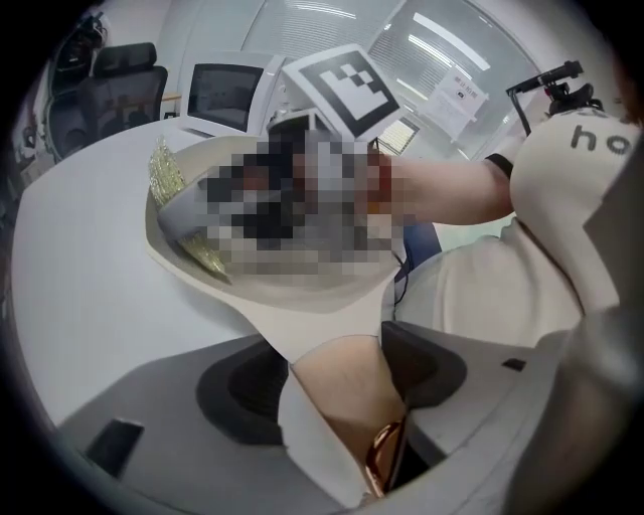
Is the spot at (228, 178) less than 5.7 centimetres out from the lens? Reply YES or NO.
NO.
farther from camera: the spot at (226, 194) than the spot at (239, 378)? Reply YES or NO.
YES.
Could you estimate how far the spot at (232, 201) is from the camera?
7.8 centimetres.
